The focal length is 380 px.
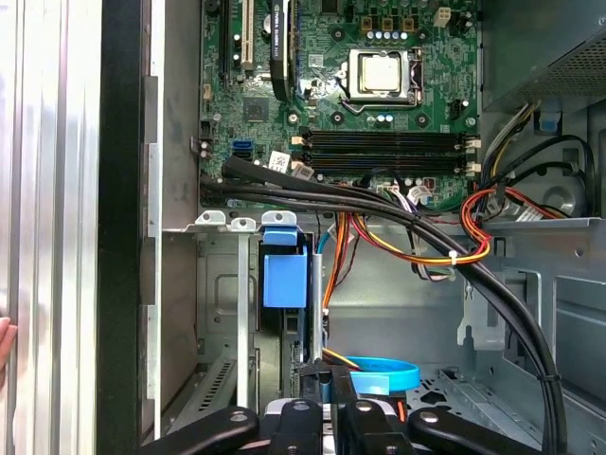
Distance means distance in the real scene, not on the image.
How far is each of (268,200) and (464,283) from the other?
16.3cm

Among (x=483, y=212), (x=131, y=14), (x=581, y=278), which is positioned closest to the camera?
(x=131, y=14)

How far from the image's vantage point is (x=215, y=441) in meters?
0.093

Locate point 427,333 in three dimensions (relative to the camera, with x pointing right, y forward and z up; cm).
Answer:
(11.5, 34.7, -9.4)

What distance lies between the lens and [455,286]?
0.349m

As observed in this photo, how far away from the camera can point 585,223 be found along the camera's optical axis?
0.665 ft

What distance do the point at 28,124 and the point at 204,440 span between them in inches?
14.62

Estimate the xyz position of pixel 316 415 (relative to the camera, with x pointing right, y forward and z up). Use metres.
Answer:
(0.004, 0.107, -0.053)

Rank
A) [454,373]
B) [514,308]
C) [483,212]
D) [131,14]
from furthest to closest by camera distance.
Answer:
[454,373]
[483,212]
[514,308]
[131,14]

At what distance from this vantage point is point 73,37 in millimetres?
346

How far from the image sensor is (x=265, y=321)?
0.627 feet

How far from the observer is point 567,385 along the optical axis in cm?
23.8

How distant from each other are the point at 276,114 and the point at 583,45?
221mm

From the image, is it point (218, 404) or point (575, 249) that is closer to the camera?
point (575, 249)

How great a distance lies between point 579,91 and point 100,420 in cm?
39.4

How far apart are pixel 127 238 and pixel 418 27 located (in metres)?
0.306

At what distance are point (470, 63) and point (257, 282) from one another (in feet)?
0.938

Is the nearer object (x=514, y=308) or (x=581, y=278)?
(x=581, y=278)

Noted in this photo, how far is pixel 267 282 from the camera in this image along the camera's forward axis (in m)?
0.184

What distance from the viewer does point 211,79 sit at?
330mm

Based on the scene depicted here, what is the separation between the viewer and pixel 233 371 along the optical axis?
30.2 centimetres

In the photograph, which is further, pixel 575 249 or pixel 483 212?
pixel 483 212

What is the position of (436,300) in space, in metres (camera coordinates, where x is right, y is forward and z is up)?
(0.124, 0.348, -0.064)
